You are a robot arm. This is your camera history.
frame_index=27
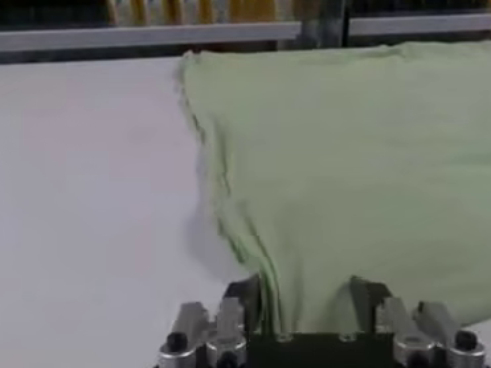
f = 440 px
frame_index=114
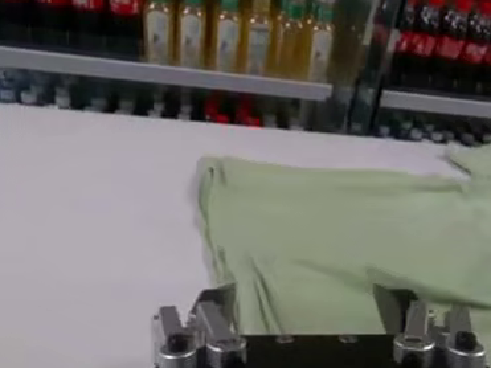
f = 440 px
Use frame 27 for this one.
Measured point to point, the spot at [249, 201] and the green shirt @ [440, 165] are 16.1 centimeters apart.
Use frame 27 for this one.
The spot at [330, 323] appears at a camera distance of 23.8 centimeters.
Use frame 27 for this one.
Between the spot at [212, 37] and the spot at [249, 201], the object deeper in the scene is the spot at [212, 37].
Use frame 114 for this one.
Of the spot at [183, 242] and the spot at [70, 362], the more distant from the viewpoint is the spot at [183, 242].
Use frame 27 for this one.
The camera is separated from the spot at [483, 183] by 31.7 centimeters.
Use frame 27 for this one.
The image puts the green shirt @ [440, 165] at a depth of 34.0 centimeters.
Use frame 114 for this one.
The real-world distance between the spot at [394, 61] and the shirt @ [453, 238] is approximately 74.8 centimeters.
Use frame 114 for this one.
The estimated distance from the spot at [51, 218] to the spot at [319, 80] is 79.2 centimeters.
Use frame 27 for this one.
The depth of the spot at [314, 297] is 24.8 centimeters.
